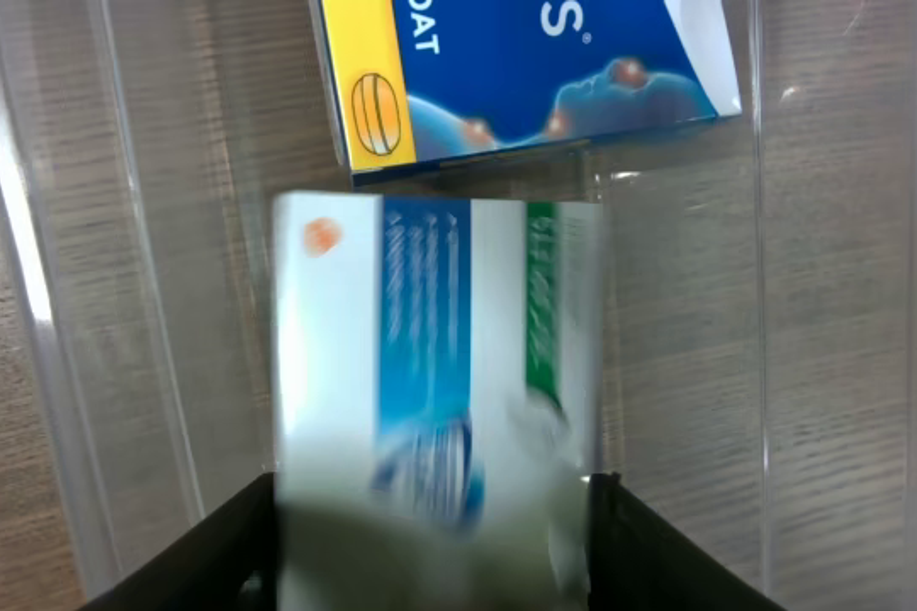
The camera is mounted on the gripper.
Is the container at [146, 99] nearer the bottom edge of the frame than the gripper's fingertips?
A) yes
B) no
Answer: B
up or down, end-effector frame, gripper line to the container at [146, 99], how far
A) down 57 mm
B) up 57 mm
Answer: B
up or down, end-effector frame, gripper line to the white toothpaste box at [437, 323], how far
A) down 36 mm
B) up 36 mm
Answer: B
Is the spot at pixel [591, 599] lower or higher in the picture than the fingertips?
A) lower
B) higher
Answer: A
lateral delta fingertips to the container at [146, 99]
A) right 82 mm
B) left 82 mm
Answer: B
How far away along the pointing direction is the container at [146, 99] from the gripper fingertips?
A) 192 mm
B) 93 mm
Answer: B
